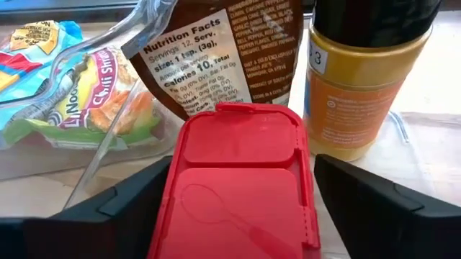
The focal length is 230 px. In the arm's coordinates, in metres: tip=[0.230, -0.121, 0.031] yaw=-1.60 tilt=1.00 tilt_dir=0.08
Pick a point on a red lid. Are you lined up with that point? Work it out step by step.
Red lid: at (238, 211)
Spot straight below the gripper: (251, 168)
Offset right in the image ~ -0.002 m
Offset up in the image ~ -0.029 m
Image right, in the arm's axes = (cos(yaw), sin(yaw)) = (cos(-1.60), sin(-1.60)) = (-0.029, -1.000)
Image up, in the arm's axes = (-sin(yaw), cos(yaw)) = (1.000, -0.029)
Move = offset right * image right + offset up * image up = -0.002 * (-0.029, -1.000) + (-0.029) * (1.000, -0.029) = (-0.029, 0.003) m
Target = tip + move = (0.230, -0.121) + (-0.029, 0.003) = (0.201, -0.118) m
Length of the move = sqrt((-0.029)**2 + 0.003**2) = 0.029 m
Lined up (within 0.02 m)? 0.029 >= 0.02, so no
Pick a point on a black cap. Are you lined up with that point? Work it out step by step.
Black cap: at (367, 24)
Spot straight below the gripper: (251, 168)
Offset right in the image ~ 0.049 m
Offset up in the image ~ 0.031 m
Image right, in the arm's axes = (cos(yaw), sin(yaw)) = (cos(-1.60), sin(-1.60)) = (-0.029, -1.000)
Image up, in the arm's axes = (-sin(yaw), cos(yaw)) = (1.000, -0.029)
Move = offset right * image right + offset up * image up = 0.049 * (-0.029, -1.000) + 0.031 * (1.000, -0.029) = (0.030, -0.050) m
Target = tip + move = (0.230, -0.121) + (0.030, -0.050) = (0.260, -0.171) m
Length of the move = sqrt(0.030**2 + (-0.050)**2) = 0.058 m
Lined up (within 0.02 m)? 0.058 >= 0.02, so no
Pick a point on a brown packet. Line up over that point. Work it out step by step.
Brown packet: at (239, 60)
Spot straight below the gripper: (251, 168)
Offset right in the image ~ 0.000 m
Offset up in the image ~ 0.034 m
Image right, in the arm's axes = (cos(yaw), sin(yaw)) = (cos(-1.60), sin(-1.60)) = (-0.029, -1.000)
Image up, in the arm's axes = (-sin(yaw), cos(yaw)) = (1.000, -0.029)
Move = offset right * image right + offset up * image up = 0.000 * (-0.029, -1.000) + 0.034 * (1.000, -0.029) = (0.034, -0.001) m
Target = tip + move = (0.230, -0.121) + (0.034, -0.001) = (0.264, -0.122) m
Length of the move = sqrt(0.034**2 + (-0.001)**2) = 0.034 m
Lined up to begin with (within 0.02 m)? 0.034 >= 0.02, so no
